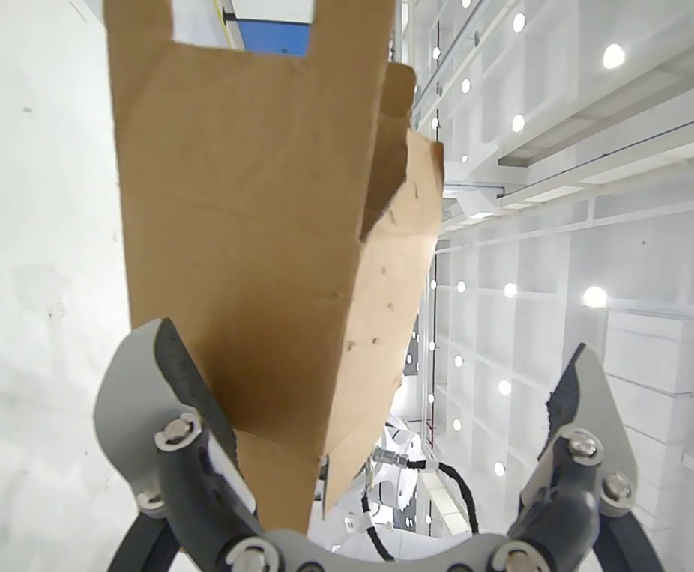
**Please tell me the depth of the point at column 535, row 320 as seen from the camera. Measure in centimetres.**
453

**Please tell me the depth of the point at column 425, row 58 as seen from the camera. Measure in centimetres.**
635

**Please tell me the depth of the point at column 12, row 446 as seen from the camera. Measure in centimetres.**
26

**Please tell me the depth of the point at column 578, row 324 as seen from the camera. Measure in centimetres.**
390

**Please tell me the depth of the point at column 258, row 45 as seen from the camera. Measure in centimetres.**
436

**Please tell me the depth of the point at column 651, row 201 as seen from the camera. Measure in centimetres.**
316

